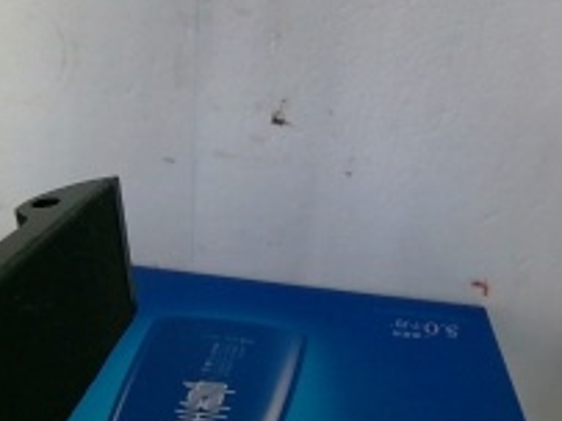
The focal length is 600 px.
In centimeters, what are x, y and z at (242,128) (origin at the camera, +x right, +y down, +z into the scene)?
(-1.8, -4.0, 29.4)

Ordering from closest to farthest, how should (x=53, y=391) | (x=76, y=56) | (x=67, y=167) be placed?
(x=53, y=391), (x=76, y=56), (x=67, y=167)

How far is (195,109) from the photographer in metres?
0.293

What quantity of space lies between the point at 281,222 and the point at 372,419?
116mm

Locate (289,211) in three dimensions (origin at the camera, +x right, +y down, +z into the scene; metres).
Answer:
(0.005, 0.001, 0.306)

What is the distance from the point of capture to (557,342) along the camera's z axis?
31.4 centimetres

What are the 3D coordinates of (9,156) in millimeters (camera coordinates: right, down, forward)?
(-131, -27, 313)

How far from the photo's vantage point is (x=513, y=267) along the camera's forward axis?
302 millimetres

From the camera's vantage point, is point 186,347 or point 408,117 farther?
point 408,117

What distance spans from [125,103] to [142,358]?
121mm

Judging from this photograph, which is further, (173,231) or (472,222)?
(173,231)

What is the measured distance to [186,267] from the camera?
1.060ft

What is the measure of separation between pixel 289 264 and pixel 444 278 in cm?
8.1

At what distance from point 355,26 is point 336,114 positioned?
4.2 centimetres

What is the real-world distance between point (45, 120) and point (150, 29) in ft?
0.228

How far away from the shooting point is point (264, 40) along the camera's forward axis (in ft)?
0.911

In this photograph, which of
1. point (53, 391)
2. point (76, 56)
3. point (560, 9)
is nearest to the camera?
point (53, 391)

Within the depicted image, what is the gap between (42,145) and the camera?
0.309 m

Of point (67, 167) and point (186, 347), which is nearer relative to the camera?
point (186, 347)

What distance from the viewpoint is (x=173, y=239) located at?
0.319m

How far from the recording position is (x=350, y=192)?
0.979 feet

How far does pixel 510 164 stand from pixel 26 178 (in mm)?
240

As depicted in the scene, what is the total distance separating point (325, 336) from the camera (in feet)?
0.896
